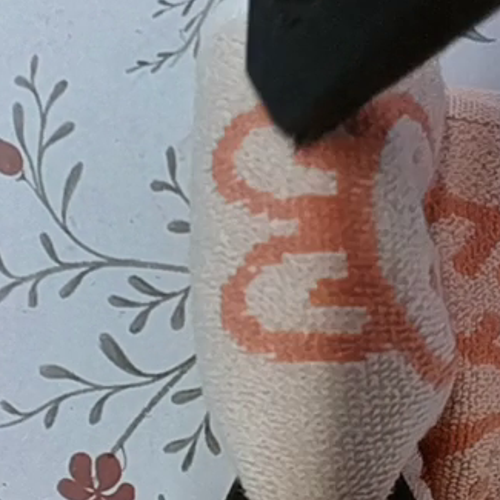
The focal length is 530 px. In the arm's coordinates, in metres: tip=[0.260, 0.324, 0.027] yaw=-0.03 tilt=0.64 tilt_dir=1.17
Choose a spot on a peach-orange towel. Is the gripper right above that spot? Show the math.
Peach-orange towel: pixel (400, 274)
Going straight down, the gripper lands at: (319, 470)
Error right in the picture ≈ 0.004 m
Error up in the picture ≈ 0.038 m
Picture right, in the arm's axes = (cos(yaw), sin(yaw)) = (cos(-0.03), sin(-0.03)) = (1.000, -0.030)
Picture up, in the arm's axes = (-sin(yaw), cos(yaw)) = (0.030, 1.000)
Move = error right × picture right + error up × picture up = 0.004 × (1.000, -0.030) + 0.038 × (0.030, 1.000) = (0.005, 0.038) m
Target = tip + move = (0.260, 0.324) + (0.005, 0.038) = (0.265, 0.362) m
Length of the move = √(0.005² + 0.038²) = 0.038 m
Lined up (within 0.02 m)? 0.038 ≥ 0.02, so no
